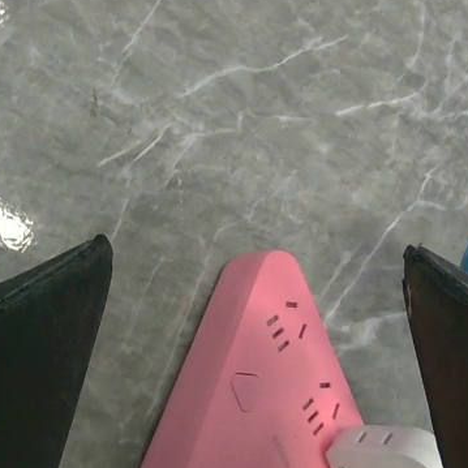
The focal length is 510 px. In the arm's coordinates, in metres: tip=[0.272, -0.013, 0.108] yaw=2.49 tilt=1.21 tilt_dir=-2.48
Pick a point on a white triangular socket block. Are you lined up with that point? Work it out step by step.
White triangular socket block: at (386, 464)
Spot straight below the gripper: (135, 276)
Error right in the picture ≈ 0.083 m
Error up in the picture ≈ -0.075 m
Picture right, in the arm's axes = (cos(yaw), sin(yaw)) = (cos(2.49), sin(2.49)) = (-0.795, 0.606)
Picture up, in the arm's axes = (-sin(yaw), cos(yaw)) = (-0.606, -0.795)
Move = error right × picture right + error up × picture up = 0.083 × (-0.795, 0.606) + (-0.075) × (-0.606, -0.795) = (-0.021, 0.110) m
Goal = tip + move = (0.272, -0.013) + (-0.021, 0.110) = (0.251, 0.097) m
Distance to move = √((-0.021)² + 0.110²) = 0.112 m
Lined up (within 0.02 m)? 0.112 ≥ 0.02, so no
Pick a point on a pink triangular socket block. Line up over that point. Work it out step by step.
Pink triangular socket block: at (261, 402)
Spot straight below the gripper: (135, 276)
Error right in the picture ≈ 0.044 m
Error up in the picture ≈ -0.052 m
Picture right, in the arm's axes = (cos(yaw), sin(yaw)) = (cos(2.49), sin(2.49)) = (-0.795, 0.606)
Picture up, in the arm's axes = (-sin(yaw), cos(yaw)) = (-0.606, -0.795)
Move = error right × picture right + error up × picture up = 0.044 × (-0.795, 0.606) + (-0.052) × (-0.606, -0.795) = (-0.003, 0.068) m
Goal = tip + move = (0.272, -0.013) + (-0.003, 0.068) = (0.269, 0.055) m
Distance to move = √((-0.003)² + 0.068²) = 0.068 m
Lined up before the move (within 0.02 m)? 0.068 ≥ 0.02, so no
